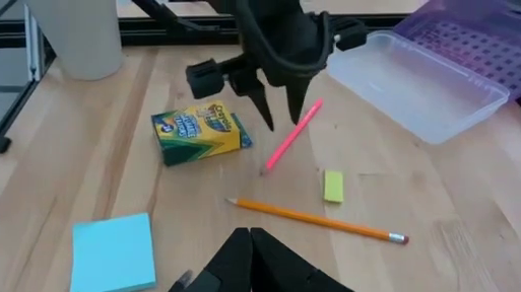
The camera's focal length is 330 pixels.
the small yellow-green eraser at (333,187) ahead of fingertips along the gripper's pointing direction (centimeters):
25
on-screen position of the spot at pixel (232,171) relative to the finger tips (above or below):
above
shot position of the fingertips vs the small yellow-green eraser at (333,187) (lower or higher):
lower
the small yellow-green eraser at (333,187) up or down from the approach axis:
down
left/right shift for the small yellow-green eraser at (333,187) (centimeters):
12 right
